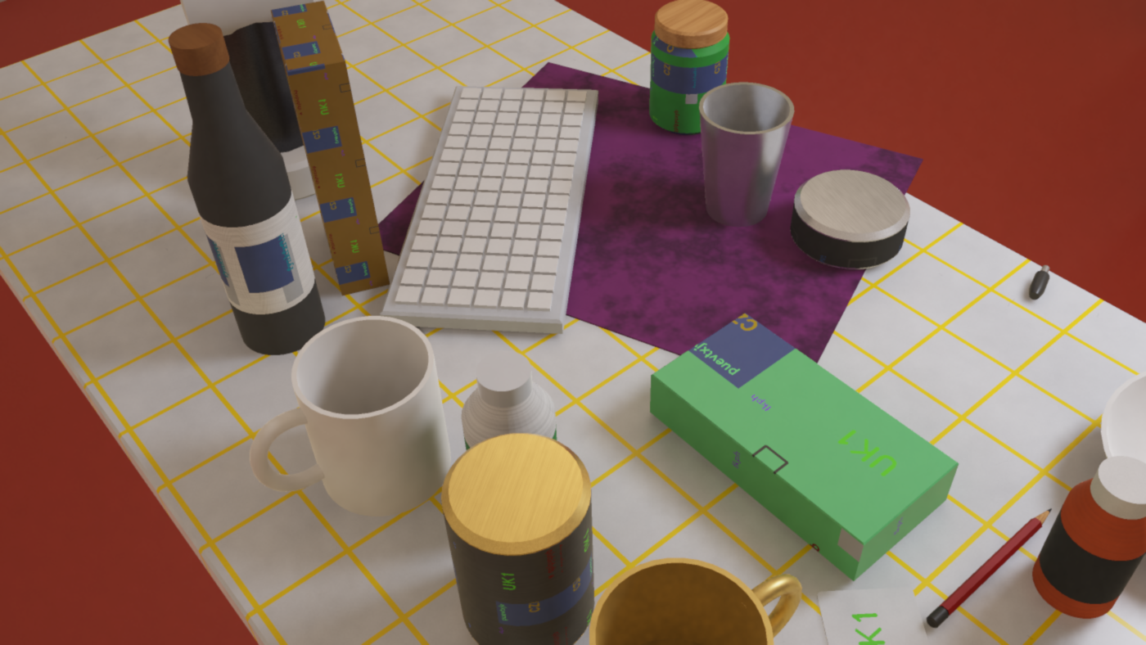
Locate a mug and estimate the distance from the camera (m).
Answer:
[691, 606], 0.553 m

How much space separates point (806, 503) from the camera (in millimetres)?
601

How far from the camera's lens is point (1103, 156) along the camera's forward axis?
7.706 feet

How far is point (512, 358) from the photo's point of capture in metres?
0.581

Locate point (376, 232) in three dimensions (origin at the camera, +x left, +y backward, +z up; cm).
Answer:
(14.0, -76.1, 6.4)

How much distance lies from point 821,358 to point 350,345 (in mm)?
316

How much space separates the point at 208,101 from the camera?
2.039ft

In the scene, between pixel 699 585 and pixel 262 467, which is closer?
pixel 699 585

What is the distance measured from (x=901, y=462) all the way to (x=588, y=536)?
20.1 cm

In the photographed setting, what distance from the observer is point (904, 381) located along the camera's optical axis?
0.712m

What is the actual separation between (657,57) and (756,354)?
0.317 m

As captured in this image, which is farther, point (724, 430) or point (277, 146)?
point (277, 146)

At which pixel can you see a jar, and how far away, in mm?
(686, 62), 868 mm

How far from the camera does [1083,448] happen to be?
667 millimetres

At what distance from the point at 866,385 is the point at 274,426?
14.99 inches

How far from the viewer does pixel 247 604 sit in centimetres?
60.5

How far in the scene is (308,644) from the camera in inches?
23.06

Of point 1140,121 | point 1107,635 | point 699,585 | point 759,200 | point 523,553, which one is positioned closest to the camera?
point 523,553

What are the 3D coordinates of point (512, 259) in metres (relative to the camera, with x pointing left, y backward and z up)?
(0.045, -0.785, 0.046)
